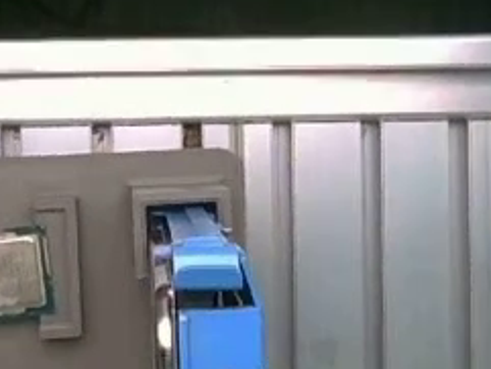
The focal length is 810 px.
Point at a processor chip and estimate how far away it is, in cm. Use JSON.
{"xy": [5, 264], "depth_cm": 33.2}
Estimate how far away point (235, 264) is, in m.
0.20
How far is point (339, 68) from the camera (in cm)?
35.9
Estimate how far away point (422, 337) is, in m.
0.36
